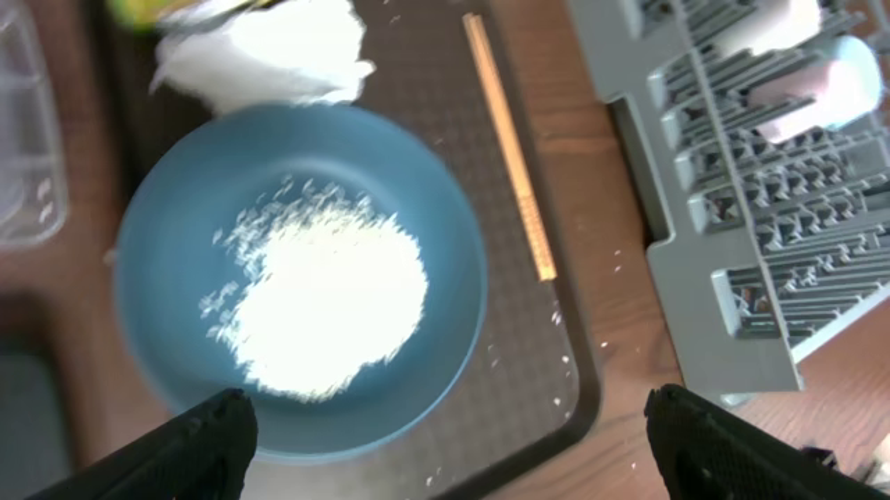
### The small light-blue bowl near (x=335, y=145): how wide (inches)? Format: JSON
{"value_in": 7.9}

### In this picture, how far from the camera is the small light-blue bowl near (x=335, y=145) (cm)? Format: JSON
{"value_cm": 29.0}

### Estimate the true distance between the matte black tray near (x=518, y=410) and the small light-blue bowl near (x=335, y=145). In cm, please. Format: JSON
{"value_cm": 23.6}

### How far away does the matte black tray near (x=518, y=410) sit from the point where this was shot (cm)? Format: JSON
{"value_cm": 34.8}

